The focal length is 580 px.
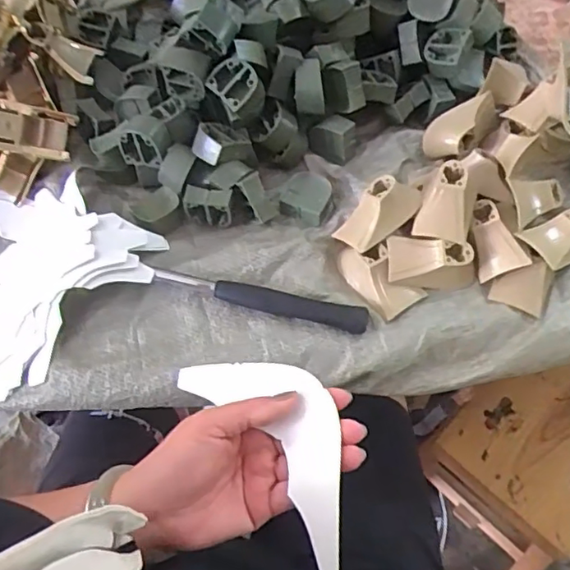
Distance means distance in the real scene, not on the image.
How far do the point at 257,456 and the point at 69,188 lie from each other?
1.149 ft

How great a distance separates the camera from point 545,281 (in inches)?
19.66

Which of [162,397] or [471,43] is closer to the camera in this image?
[162,397]

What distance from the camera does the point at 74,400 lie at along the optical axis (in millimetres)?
473

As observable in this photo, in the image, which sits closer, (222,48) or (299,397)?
(299,397)

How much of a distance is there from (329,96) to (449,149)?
0.132m

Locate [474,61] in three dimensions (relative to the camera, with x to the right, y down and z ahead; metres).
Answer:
(0.204, -0.241, 0.619)

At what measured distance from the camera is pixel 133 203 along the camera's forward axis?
1.904 feet

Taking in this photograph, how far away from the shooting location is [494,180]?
0.556 meters

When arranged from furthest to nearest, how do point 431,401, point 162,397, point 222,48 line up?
point 431,401 > point 222,48 > point 162,397

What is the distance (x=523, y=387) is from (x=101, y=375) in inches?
21.17

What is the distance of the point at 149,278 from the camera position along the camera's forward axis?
51.3 centimetres

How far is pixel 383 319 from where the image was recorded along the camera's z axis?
1.646 ft

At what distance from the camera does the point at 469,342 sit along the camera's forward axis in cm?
49.3

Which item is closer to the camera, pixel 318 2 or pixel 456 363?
pixel 456 363

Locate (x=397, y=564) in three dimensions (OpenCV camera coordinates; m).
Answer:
(0.100, 0.248, 0.511)

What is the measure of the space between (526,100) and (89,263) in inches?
17.65

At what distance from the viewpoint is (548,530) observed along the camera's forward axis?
660 mm

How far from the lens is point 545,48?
70.3 centimetres

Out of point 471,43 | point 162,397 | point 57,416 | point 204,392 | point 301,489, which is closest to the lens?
point 301,489

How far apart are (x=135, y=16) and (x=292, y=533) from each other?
0.624m

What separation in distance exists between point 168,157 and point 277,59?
13.9 cm

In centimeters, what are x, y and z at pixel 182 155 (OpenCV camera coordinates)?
(-9.8, -12.4, 55.0)
